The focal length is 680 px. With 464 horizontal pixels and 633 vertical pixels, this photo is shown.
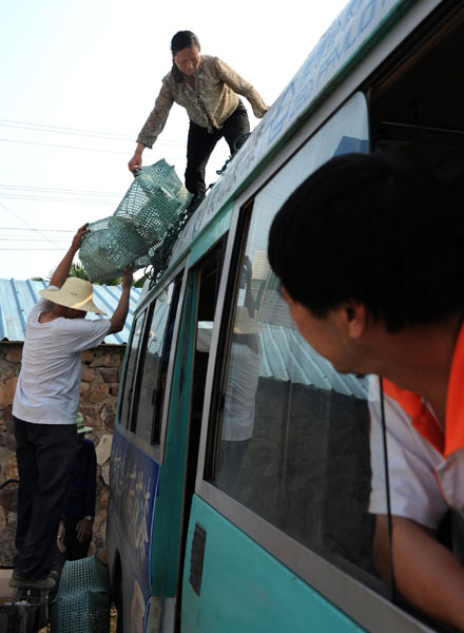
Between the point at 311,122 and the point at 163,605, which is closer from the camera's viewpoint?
the point at 311,122

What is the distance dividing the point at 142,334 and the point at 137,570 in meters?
2.05

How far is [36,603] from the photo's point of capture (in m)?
4.19

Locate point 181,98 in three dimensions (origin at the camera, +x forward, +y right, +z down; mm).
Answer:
(4461, -330, -1434)

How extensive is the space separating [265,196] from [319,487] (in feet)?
3.27

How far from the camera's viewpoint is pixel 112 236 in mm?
4379

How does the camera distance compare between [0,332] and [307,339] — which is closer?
[307,339]

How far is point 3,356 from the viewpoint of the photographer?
8.79m

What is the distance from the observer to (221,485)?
6.91 ft

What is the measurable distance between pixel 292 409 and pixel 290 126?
0.78 metres

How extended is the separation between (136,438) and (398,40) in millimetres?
3424

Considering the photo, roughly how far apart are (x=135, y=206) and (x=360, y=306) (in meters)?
3.36

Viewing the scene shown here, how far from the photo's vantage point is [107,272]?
4.60 metres

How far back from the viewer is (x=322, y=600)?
123 cm

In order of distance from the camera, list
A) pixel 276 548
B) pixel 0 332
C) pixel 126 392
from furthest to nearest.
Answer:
pixel 0 332 > pixel 126 392 > pixel 276 548

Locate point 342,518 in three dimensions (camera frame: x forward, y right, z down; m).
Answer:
(1.29, 0.21, 0.38)

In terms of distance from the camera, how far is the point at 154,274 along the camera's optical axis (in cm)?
464

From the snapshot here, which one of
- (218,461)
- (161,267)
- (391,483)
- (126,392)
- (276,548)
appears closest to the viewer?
(391,483)

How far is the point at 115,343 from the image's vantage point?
900cm

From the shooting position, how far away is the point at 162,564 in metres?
2.99

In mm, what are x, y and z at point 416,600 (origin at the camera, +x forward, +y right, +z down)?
(1015, 276, 426)

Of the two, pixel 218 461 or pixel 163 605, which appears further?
pixel 163 605

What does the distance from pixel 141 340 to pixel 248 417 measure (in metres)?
3.26
